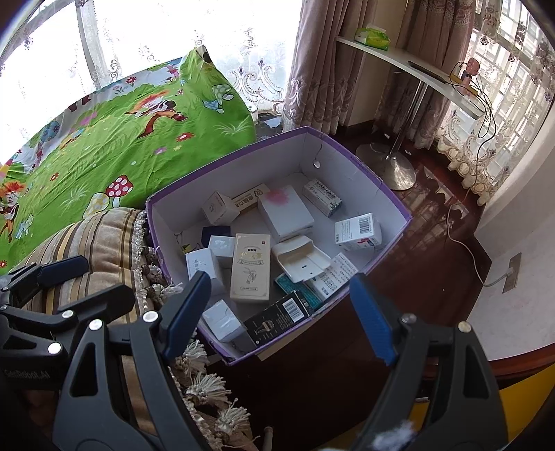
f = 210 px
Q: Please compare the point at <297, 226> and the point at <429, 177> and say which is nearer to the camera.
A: The point at <297, 226> sits closer.
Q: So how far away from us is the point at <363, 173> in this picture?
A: I'd say 12.5 inches.
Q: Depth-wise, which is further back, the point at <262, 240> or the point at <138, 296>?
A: the point at <262, 240>
